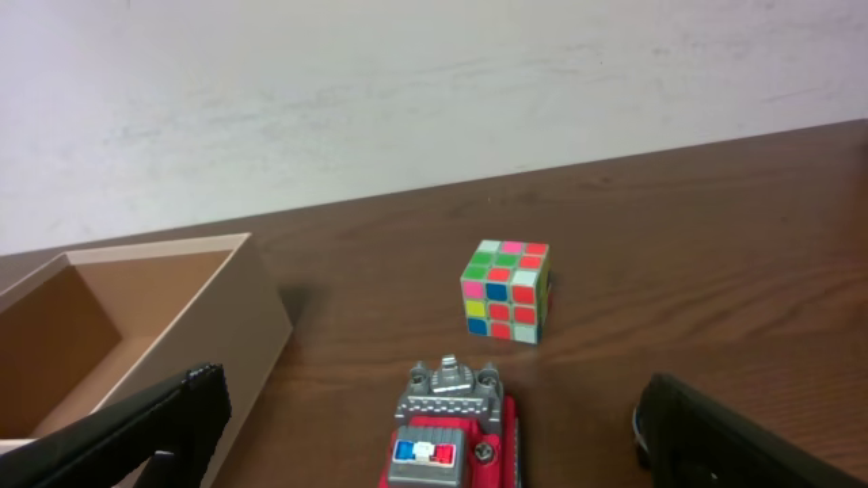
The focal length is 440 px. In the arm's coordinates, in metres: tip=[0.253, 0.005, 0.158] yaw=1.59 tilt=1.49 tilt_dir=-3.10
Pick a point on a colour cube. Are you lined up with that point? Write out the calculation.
Colour cube: at (506, 292)
Where the gripper would land, going straight down: below the picture
Error right in the picture ≈ 0.027 m
Error up in the picture ≈ 0.190 m
Picture right, in the arm's axes = (cos(yaw), sin(yaw)) = (cos(1.59), sin(1.59)) = (-0.019, 1.000)
Picture up, in the arm's axes = (-sin(yaw), cos(yaw)) = (-1.000, -0.019)
Move = error right * picture right + error up * picture up = 0.027 * (-0.019, 1.000) + 0.190 * (-1.000, -0.019) = (-0.191, 0.023) m
New position = tip + move = (0.253, 0.005) + (-0.191, 0.023) = (0.062, 0.028) m
Length of the move = sqrt((-0.191)^2 + 0.023^2) = 0.192 m
Lined up (within 0.02 m)? 0.192 >= 0.02, so no
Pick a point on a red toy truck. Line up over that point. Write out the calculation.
Red toy truck: at (448, 434)
Where the gripper would land, going straight down: below the picture
Error right in the picture ≈ -0.012 m
Error up in the picture ≈ 0.057 m
Picture right, in the arm's axes = (cos(yaw), sin(yaw)) = (cos(1.59), sin(1.59)) = (-0.019, 1.000)
Picture up, in the arm's axes = (-sin(yaw), cos(yaw)) = (-1.000, -0.019)
Move = error right * picture right + error up * picture up = -0.012 * (-0.019, 1.000) + 0.057 * (-1.000, -0.019) = (-0.057, -0.013) m
New position = tip + move = (0.253, 0.005) + (-0.057, -0.013) = (0.196, -0.008) m
Length of the move = sqrt((-0.057)^2 + (-0.013)^2) = 0.058 m
Lined up to begin with (within 0.02 m)? 0.058 >= 0.02, so no
